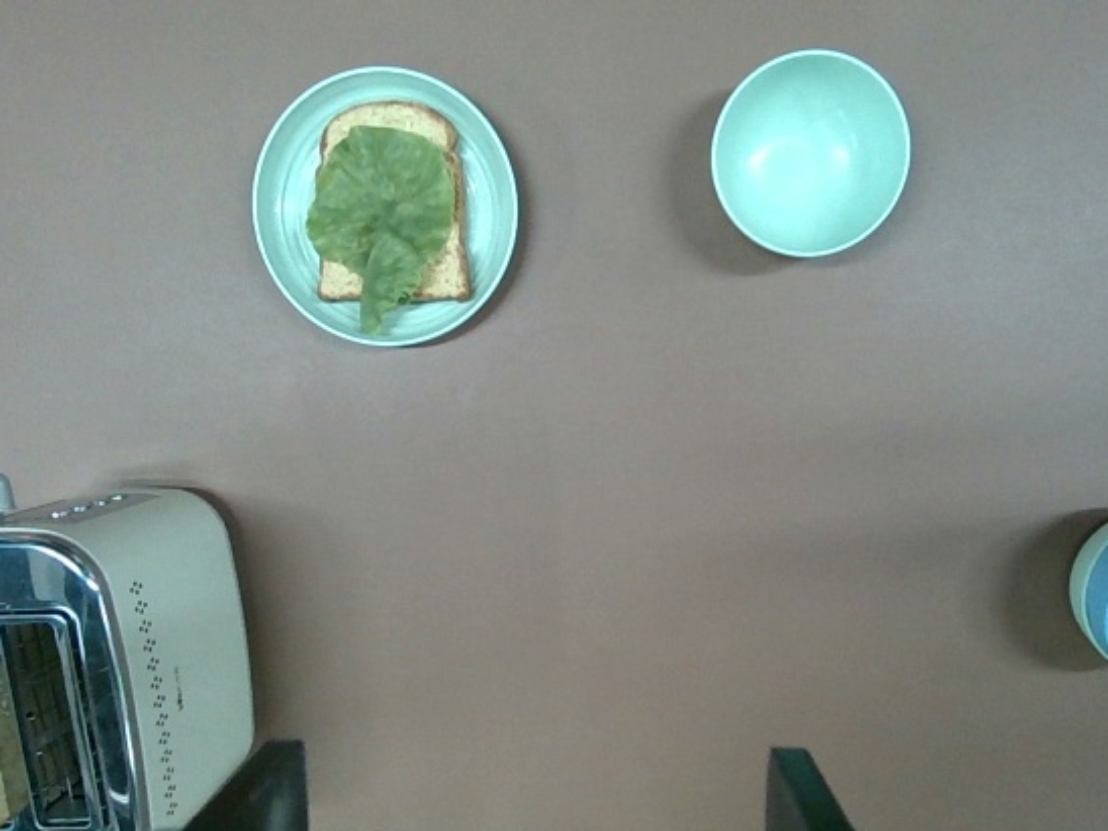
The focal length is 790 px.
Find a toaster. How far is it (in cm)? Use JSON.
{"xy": [98, 605], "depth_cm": 47.7}
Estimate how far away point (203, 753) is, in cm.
57.3
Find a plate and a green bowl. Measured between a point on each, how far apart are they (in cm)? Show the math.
Plate: at (290, 152), depth ≈ 58.4 cm
Green bowl: at (811, 142), depth ≈ 57.3 cm
Difference in the image plane ≈ 38.8 cm
Depth difference = 58.4 - 57.3 = 1.1 cm
Total distance = √(difference in the image plane² + depth difference²) = √(38.8² + 1.1²) = 38.8 cm
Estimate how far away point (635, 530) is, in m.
0.637
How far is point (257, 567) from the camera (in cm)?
65.5
